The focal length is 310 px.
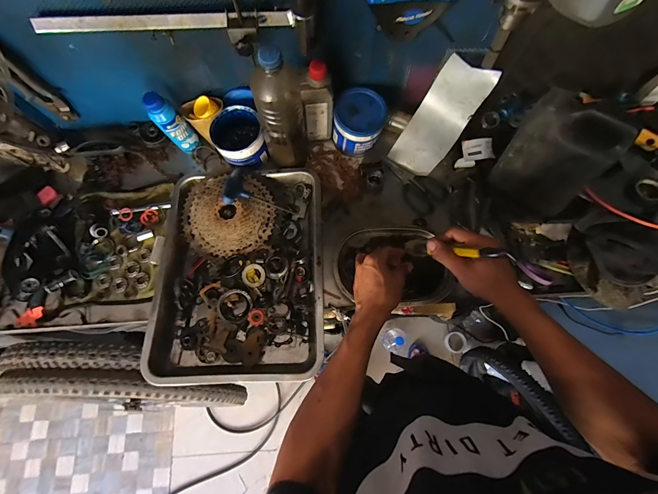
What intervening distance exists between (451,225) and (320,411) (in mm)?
421

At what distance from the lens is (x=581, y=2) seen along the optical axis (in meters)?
0.225

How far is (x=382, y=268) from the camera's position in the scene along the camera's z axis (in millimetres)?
470

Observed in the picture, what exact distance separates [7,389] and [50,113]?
0.644 metres

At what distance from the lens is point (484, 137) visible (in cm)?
64.6

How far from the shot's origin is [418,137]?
0.649m

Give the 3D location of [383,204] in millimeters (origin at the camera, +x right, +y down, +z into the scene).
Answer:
(112, -89, 639)

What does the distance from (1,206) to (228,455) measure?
45.27 inches

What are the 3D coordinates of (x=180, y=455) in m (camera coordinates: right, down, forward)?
(-0.608, 0.851, 1.264)

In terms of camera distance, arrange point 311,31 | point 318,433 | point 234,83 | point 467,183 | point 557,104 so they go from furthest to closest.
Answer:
point 467,183 → point 234,83 → point 311,31 → point 557,104 → point 318,433

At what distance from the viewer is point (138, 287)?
598 mm

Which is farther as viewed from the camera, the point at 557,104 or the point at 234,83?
the point at 234,83

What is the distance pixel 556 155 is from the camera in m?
0.457

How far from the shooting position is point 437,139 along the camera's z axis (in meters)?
0.651

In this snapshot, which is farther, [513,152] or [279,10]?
[513,152]

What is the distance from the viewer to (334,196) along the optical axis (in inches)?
25.23

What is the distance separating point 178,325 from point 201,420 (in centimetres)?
96.4

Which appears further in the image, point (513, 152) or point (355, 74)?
point (355, 74)

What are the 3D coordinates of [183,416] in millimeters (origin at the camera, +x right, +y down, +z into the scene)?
(-608, 708, 1293)

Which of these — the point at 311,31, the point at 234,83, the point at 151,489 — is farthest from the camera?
the point at 151,489

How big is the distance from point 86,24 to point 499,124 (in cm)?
72.7

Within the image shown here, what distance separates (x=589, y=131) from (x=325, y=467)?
1.751 feet

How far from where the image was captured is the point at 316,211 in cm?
58.7
